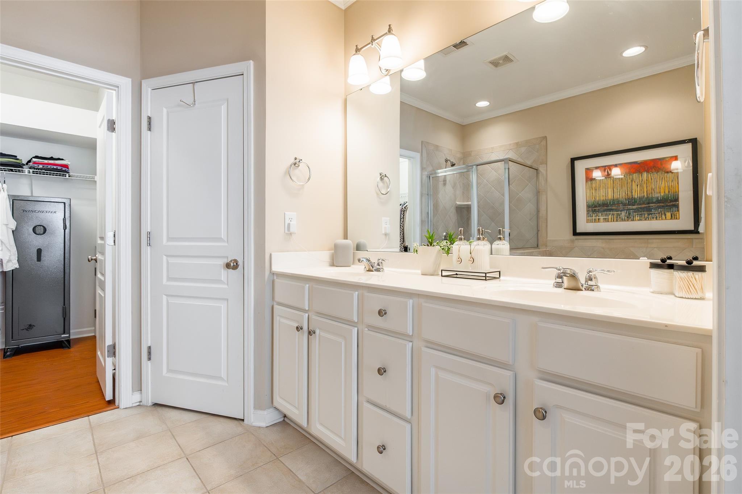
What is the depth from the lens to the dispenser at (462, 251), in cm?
153.5
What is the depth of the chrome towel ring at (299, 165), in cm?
200.8
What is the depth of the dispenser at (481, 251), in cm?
147.2
